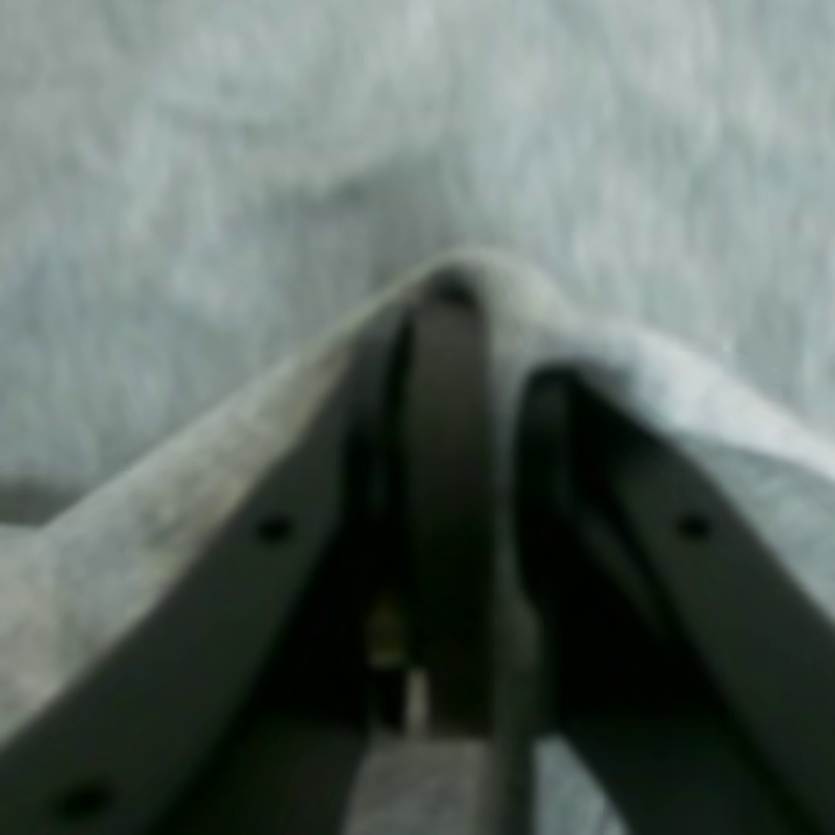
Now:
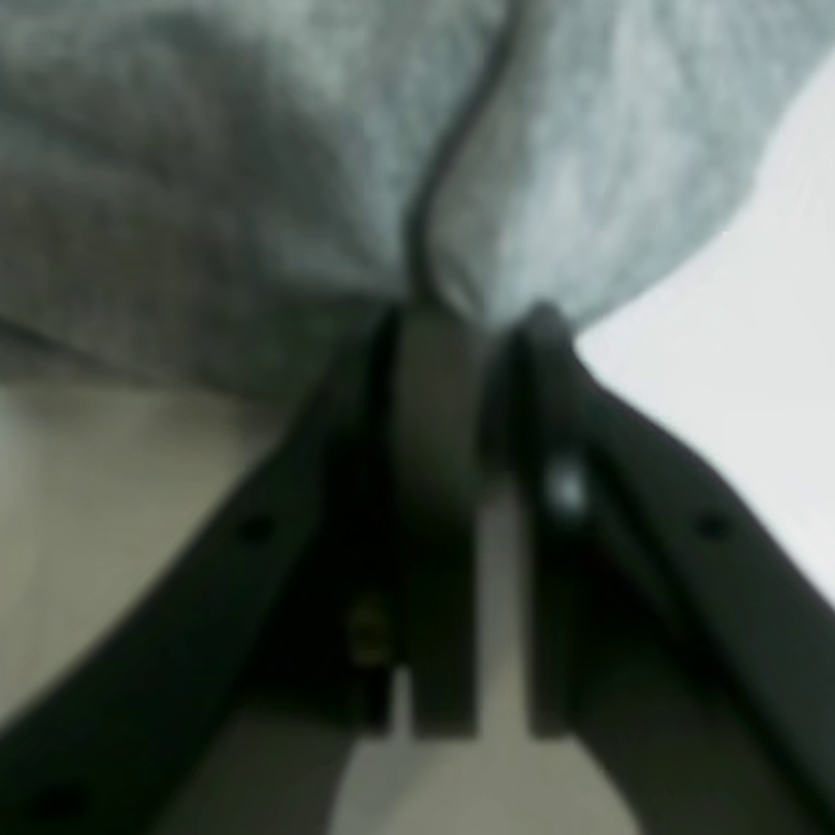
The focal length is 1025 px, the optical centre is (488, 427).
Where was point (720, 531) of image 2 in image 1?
on the gripper
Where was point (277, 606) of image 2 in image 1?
on the gripper
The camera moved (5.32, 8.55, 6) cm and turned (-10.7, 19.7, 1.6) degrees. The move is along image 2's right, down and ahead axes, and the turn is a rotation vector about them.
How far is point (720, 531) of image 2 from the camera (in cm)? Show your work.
Match in image 1: it moves with the camera, so can't triangulate
Estimated depth: about 8.3 cm
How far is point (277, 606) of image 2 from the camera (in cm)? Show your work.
Match in image 1: it moves with the camera, so can't triangulate
Estimated depth: about 7.4 cm
